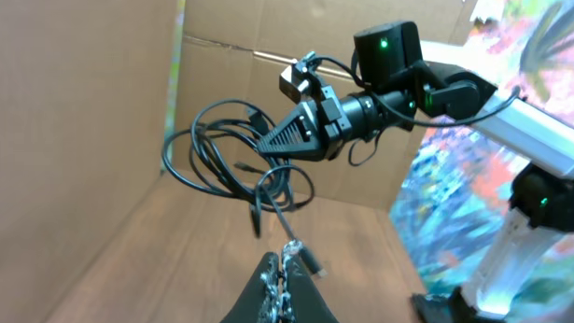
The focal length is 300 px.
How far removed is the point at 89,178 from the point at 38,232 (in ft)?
0.433

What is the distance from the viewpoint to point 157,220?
0.799m

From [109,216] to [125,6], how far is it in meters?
0.450

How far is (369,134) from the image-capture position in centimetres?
37.8

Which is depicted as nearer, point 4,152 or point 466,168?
point 4,152

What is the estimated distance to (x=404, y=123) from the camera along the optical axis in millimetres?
401

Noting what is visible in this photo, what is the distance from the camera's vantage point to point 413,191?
1124 mm

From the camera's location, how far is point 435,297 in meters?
0.745

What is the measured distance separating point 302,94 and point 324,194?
744mm

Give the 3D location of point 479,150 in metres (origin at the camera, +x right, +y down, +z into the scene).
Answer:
(0.666, -0.037, 1.049)

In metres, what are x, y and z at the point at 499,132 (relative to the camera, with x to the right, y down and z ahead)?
(0.271, -0.037, 0.385)

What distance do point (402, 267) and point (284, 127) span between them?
68.2 centimetres

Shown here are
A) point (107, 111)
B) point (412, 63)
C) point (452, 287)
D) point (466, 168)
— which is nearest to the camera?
point (412, 63)

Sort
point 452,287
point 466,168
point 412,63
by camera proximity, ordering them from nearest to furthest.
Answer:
point 412,63 < point 466,168 < point 452,287

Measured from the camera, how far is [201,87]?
93.7 centimetres

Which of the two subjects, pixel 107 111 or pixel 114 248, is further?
pixel 114 248

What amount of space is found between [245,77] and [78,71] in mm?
510

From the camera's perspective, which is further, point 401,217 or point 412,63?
point 401,217

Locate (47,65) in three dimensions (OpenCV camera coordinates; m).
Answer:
(-0.327, -0.130, 0.406)

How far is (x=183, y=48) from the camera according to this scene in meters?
0.889

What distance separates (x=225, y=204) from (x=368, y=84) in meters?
0.668

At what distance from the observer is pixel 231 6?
2.767 ft

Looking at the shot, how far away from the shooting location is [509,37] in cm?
89.1
